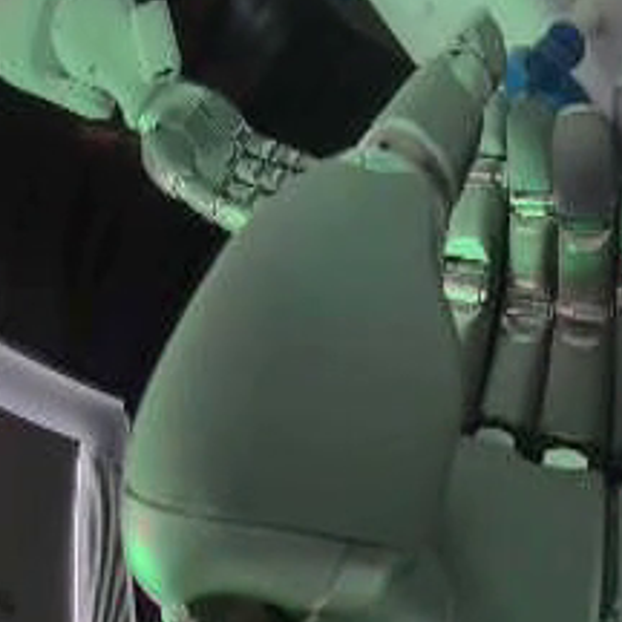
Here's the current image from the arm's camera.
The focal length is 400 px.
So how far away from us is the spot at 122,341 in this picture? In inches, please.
61.4 inches or so.
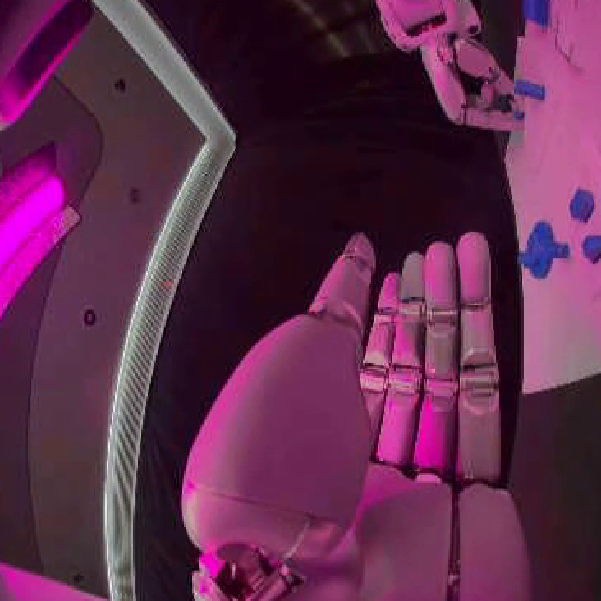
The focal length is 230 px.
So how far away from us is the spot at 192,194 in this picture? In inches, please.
53.0 inches or so.
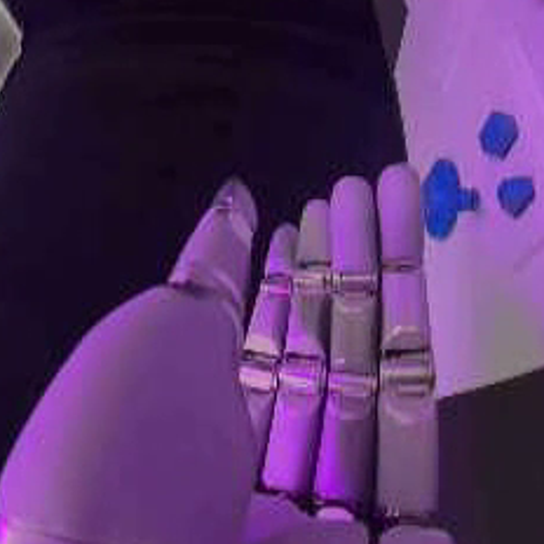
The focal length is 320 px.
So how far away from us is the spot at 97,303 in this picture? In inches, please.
25.2 inches or so.
